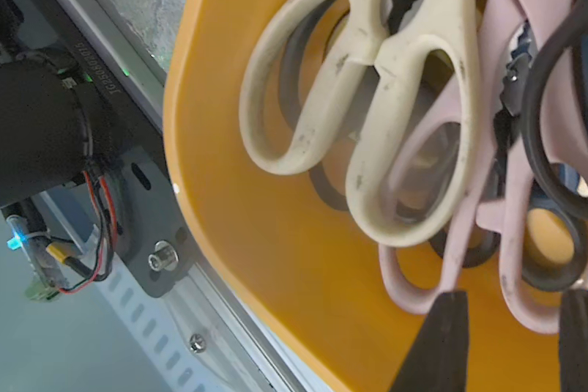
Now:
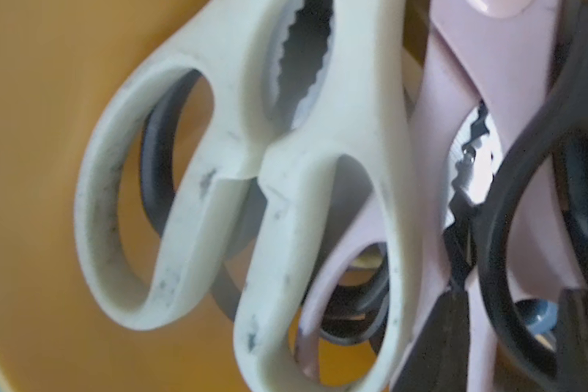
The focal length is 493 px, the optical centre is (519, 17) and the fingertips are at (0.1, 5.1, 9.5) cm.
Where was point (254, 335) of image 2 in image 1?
[361, 176]
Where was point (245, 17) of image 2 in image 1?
out of view
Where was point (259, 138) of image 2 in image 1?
[378, 35]
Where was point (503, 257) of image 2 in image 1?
[538, 115]
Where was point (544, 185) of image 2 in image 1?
[567, 73]
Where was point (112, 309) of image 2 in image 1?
[260, 160]
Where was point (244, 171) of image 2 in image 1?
[366, 57]
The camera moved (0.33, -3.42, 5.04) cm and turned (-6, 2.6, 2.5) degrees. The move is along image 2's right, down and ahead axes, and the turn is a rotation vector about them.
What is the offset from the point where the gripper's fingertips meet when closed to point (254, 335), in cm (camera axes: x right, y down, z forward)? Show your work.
In image 1: (361, 176)
Lens distortion: small
Corrected for the turn = (361, 176) rotated by (6, -2.6, -2.5) degrees = (347, 130)
Disparity in y = 130 - 335 = -205 px
Pixels from centre = 130 - 17 = 113 px
Depth = (focal length * move down - pixels from centre * move ahead) / disparity = (493 * (-3.42) - 113 * 5.04) / (-205) = (-1686.06 - 569.52) / (-205) = -2255.58 / (-205) = 11.0 cm
Right of the camera ~ -5.9 cm
Down from the camera ~ 6.6 cm
Offset = (right, down, depth) - fingertips = (-5.9, 6.6, 11.0) - (0.1, 5.1, 9.5) = (-6.0, 1.5, 1.5) cm
Between the fingers? no
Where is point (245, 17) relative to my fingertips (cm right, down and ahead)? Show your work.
In image 1: out of view, so can't triangulate
Estimated depth ~ 9.5 cm
Right of the camera = (x - centre x) * depth / focal length = (245 - 519) * 9.5 / 493 = -5.3 cm
Down from the camera = (y - centre y) * depth / focal length = (17 - 17) * 9.5 / 493 = 0.0 cm
Offset = (right, down, depth) - fingertips = (-5.3, 0.0, 9.5) - (0.1, 5.1, 9.5) = (-5.4, -5.1, 0.0) cm
Between the fingers? no
